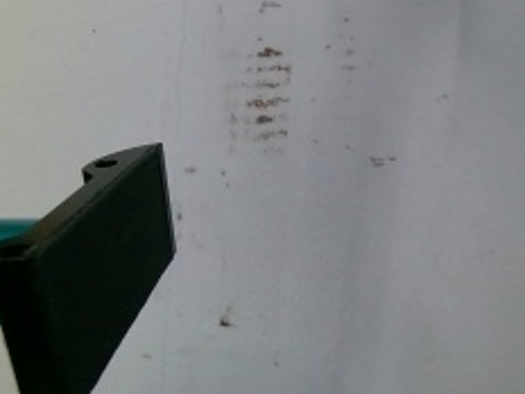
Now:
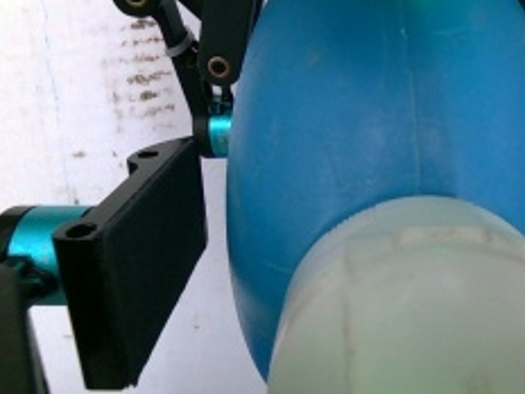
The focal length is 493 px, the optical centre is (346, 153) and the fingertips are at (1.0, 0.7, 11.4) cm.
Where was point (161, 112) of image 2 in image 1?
[274, 136]
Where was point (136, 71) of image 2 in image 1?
[256, 95]
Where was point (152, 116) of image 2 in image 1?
[264, 140]
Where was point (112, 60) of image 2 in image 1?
[235, 83]
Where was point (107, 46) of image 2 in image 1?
[233, 71]
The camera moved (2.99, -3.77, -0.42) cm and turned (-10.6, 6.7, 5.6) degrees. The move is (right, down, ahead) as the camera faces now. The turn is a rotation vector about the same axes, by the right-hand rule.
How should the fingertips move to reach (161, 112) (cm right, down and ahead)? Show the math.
Match in image 1: (274, 136)
Lens distortion: small
With the camera's turn undone = (274, 136) rotated by (10.6, -6.7, -5.6) degrees = (205, 52)
Shift in y = 52 - 112 = -60 px
Pixels from centre = 52 - 153 = -101 px
Depth = (focal length * move down - pixels from centre * move ahead) / shift = (493 * (-3.77) - (-101) * (-0.42)) / (-60) = (-1858.61 - 42.42) / (-60) = -1901.03 / (-60) = 31.7 cm
Right of the camera = (x - centre x) * depth / focal length = (161 - 346) * 31.7 / 493 = -11.9 cm
Down from the camera = (y - centre y) * depth / focal length = (112 - 153) * 31.7 / 493 = -2.6 cm
From the fingertips = (right, down, depth) - fingertips = (-11.9, -2.6, 31.7) - (1.0, 0.7, 11.4) = (-12.9, -3.3, 20.3) cm
Between the fingers? no
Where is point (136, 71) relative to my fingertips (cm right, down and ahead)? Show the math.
Match in image 1: (256, 95)
Lens distortion: small
With the camera's turn undone = (256, 95) rotated by (10.6, -6.7, -5.6) degrees = (180, 9)
Shift in y = 9 - 71 = -62 px
Pixels from centre = 9 - 153 = -144 px
Depth = (focal length * move down - pixels from centre * move ahead) / shift = (493 * (-3.77) - (-144) * (-0.42)) / (-62) = (-1858.61 - 60.48) / (-62) = -1919.09 / (-62) = 31.0 cm
Right of the camera = (x - centre x) * depth / focal length = (136 - 346) * 31.0 / 493 = -13.2 cm
Down from the camera = (y - centre y) * depth / focal length = (71 - 153) * 31.0 / 493 = -5.2 cm
From the fingertips = (right, down, depth) - fingertips = (-13.2, -5.2, 31.0) - (1.0, 0.7, 11.4) = (-14.2, -5.9, 19.6) cm
Between the fingers? no
